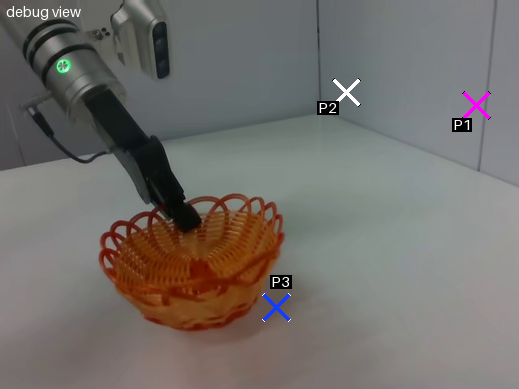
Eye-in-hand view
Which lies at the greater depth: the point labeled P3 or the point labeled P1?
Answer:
That would be the point labeled P1.
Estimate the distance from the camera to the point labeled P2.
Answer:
84cm, roughly.
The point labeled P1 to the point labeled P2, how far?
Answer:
Around 29cm, point to point.
